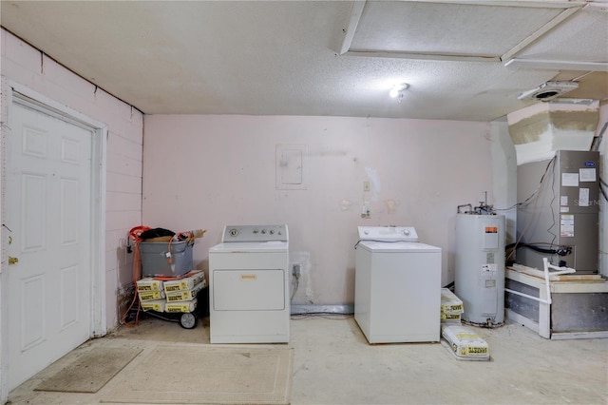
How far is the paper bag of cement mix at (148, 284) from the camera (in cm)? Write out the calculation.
Edge pixels: (137, 284), (162, 284)
Real span ≈ 25.6 cm
Span in the image = 162 − 137 = 25 px
Focal length ≈ 270 px
Depth = focal length × real span / span in the image = 270 × 25.6 / 25 = 276.5 cm
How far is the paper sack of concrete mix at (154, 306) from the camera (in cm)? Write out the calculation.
Edge pixels: (140, 304), (165, 304)
Real span ≈ 24.8 cm
Span in the image = 165 − 140 = 25 px
Depth = focal length × real span / span in the image = 270 × 24.8 / 25 = 267.8 cm
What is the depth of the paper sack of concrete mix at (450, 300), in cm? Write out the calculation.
Edge pixels: (447, 288), (447, 313)
Real span ≈ 24.9 cm
Span in the image = 313 − 288 = 25 px
Depth = focal length × real span / span in the image = 270 × 24.9 / 25 = 268.9 cm
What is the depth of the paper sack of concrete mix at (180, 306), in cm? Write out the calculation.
Edge pixels: (164, 309), (197, 304)
Real span ≈ 32.4 cm
Span in the image = √((197 − 164)² + (309 − 304)²) = 33 px
Depth = focal length × real span / span in the image = 270 × 32.4 / 33 = 265.1 cm
